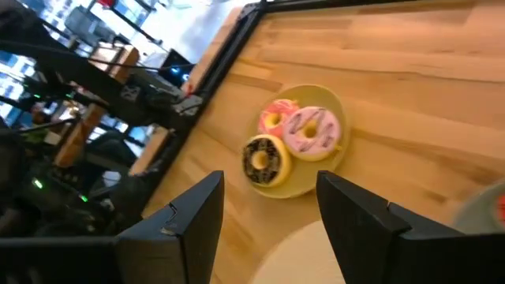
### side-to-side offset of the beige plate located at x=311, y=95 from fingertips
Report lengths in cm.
right: 8.8 cm

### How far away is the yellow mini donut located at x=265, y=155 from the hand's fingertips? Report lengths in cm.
roughly 29.3 cm

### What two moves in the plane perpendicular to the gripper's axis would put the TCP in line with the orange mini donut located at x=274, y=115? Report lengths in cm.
right: 2.9 cm, down: 6.1 cm

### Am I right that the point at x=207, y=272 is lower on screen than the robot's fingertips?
yep

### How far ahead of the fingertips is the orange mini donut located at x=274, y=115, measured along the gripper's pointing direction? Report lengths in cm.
roughly 33.9 cm

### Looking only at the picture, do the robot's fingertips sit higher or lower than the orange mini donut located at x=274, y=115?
lower

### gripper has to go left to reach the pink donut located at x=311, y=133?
nope

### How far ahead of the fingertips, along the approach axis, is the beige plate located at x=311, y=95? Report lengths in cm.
roughly 32.8 cm

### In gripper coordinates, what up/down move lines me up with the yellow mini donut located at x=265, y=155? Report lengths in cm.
down: 10.6 cm

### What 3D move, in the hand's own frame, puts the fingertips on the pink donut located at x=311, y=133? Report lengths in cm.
right: 7.7 cm, down: 6.8 cm, forward: 26.2 cm

